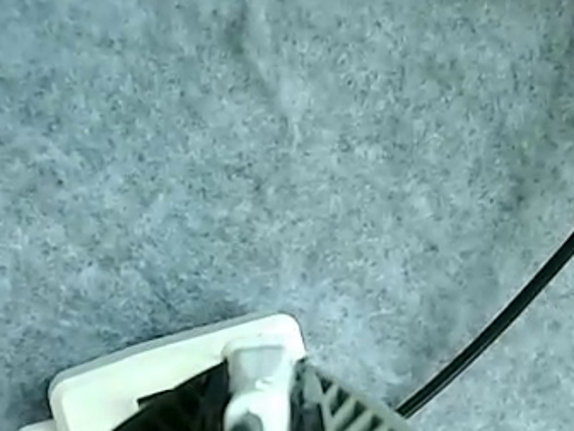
- Depth order question: does point (158, 171) come after point (448, 416) going away from the camera?
1) Yes
2) No
- 2
- I want to know how far point (327, 214) is from the camera.
1) 4.4cm
2) 16.5cm
3) 32.1cm
4) 8.5cm
- 2
- Give me the range from the camera to point (544, 185).
1) 4.2cm
2) 11.2cm
3) 18.3cm
4) 6.9cm
- 3
- What distance separates point (158, 171) from point (448, 416)?
1) 19.8cm
2) 9.5cm
- 2
- Camera-to-point (70, 358) range?
1) 15.3cm
2) 7.2cm
- 1
- Tell me the distance between the camera and point (82, 351).
1) 21.7cm
2) 15.4cm
3) 10.9cm
- 2
- Give the depth of point (397, 318) relative to the camera.
1) 71.7cm
2) 35.6cm
3) 17.7cm
- 3
